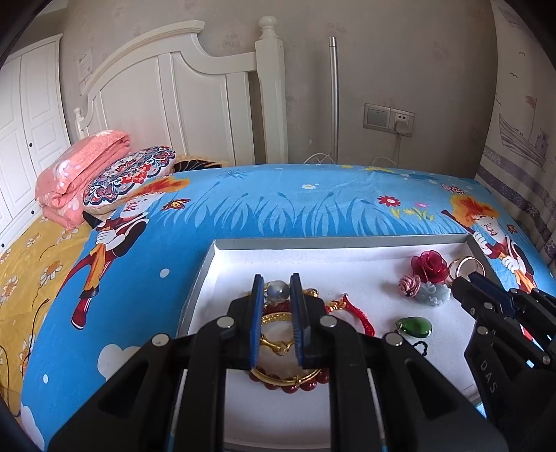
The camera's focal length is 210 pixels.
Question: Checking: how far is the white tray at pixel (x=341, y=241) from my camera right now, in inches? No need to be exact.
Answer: Depth: 8 in.

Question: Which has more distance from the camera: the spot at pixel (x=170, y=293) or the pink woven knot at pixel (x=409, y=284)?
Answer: That's the spot at pixel (x=170, y=293).

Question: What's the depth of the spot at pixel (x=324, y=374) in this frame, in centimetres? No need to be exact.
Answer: It's about 12 cm away.

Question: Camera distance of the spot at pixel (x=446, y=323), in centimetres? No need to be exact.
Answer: Depth: 14 cm.

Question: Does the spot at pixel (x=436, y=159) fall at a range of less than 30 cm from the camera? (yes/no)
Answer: no

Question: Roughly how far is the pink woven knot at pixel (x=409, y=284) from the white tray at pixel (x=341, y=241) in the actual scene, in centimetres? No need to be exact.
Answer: About 8 cm.

